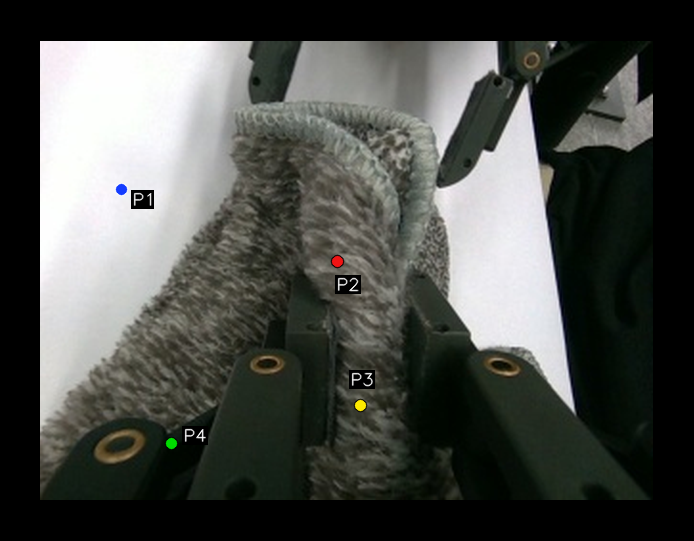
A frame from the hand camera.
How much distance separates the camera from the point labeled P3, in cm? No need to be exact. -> 8
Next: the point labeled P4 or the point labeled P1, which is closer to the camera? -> point labeled P4
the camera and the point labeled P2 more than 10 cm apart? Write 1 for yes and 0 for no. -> 0
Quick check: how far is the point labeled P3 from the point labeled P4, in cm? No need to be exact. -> 3
